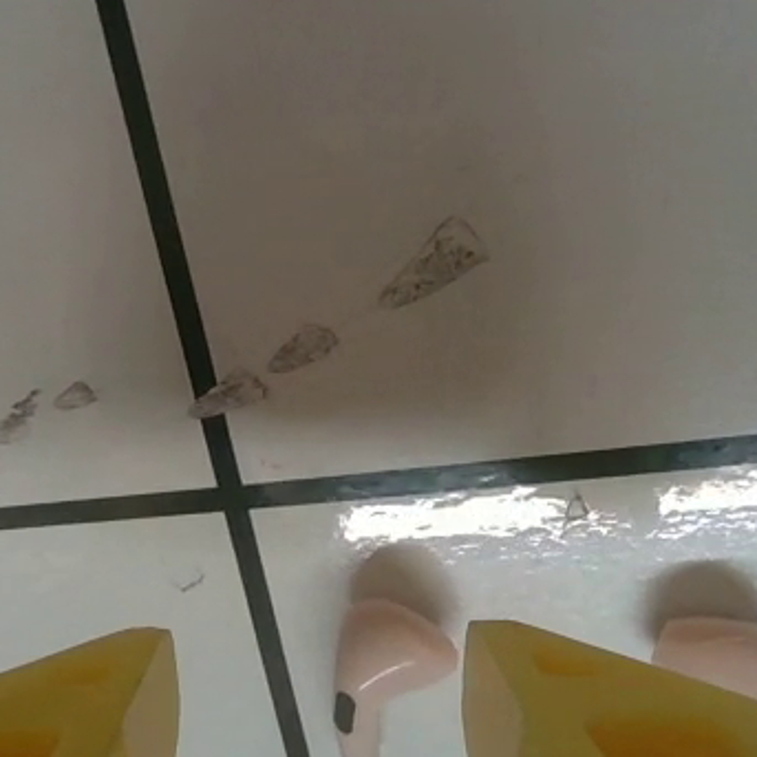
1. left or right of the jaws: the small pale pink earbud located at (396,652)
Right, judging by the image.
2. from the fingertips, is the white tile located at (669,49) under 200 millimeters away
Yes
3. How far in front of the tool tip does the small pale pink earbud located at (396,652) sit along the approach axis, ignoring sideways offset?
20 millimeters ahead.
